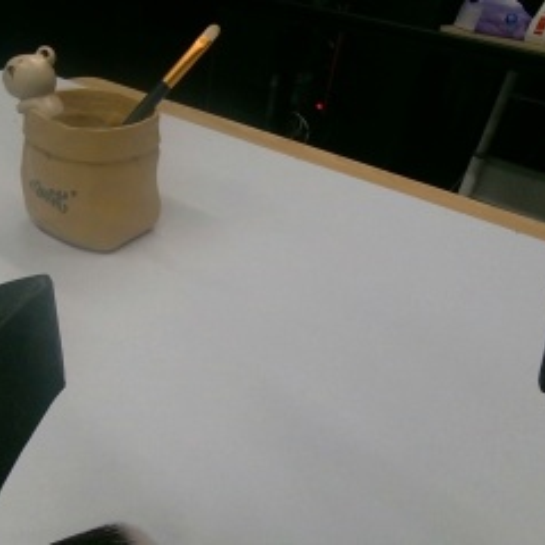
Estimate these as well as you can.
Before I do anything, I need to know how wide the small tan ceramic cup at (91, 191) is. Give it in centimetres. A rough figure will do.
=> 8
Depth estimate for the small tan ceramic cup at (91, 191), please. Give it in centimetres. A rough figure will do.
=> 27
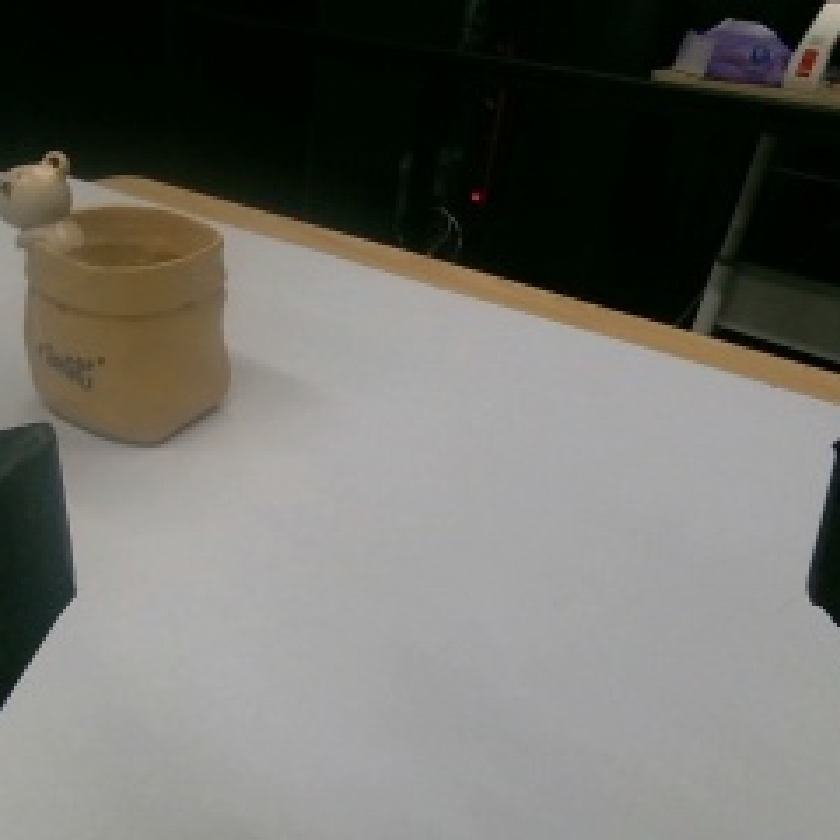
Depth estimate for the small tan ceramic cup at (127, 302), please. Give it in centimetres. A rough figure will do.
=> 28
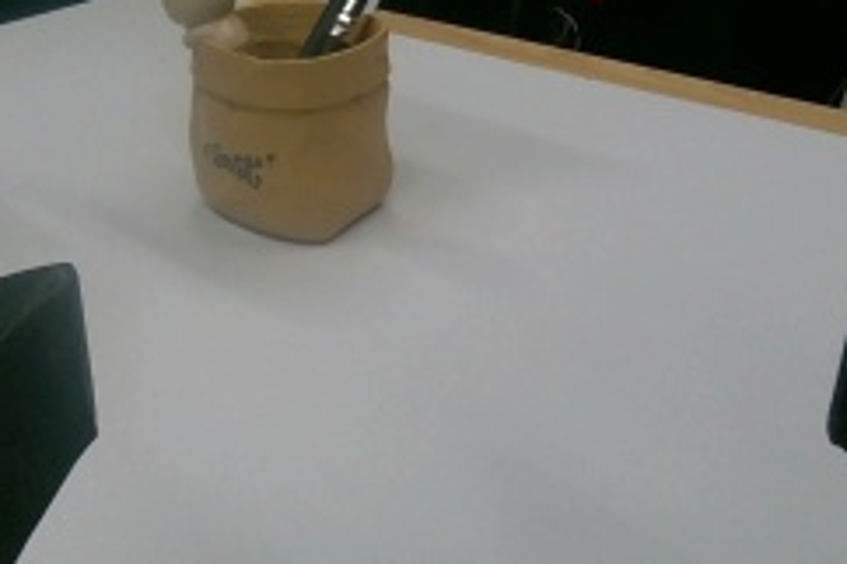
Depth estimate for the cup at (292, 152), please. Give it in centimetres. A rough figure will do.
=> 28
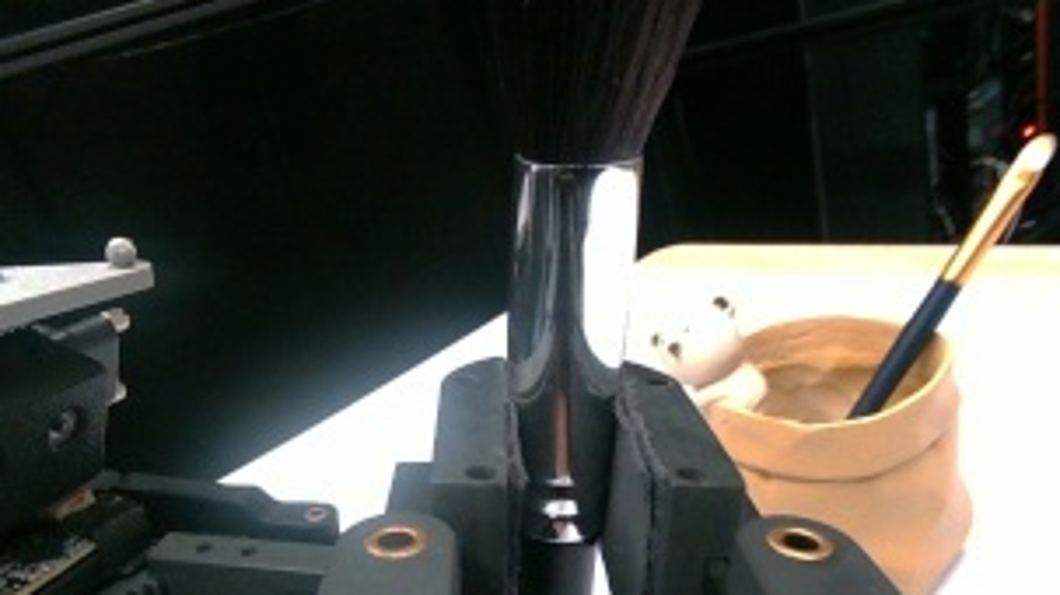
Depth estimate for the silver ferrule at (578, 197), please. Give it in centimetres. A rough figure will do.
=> 8
